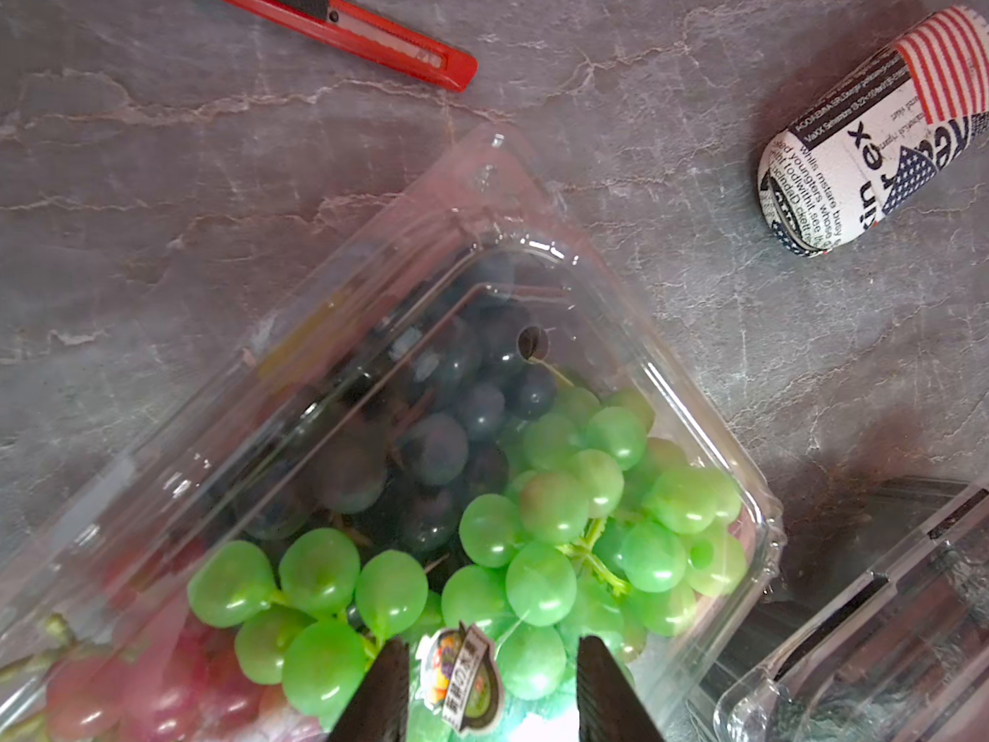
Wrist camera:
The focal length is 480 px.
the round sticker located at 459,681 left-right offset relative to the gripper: left by 0.3 inches
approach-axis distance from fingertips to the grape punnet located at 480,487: 1.7 inches
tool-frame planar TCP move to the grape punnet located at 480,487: left by 0.1 inches, up by 0.3 inches
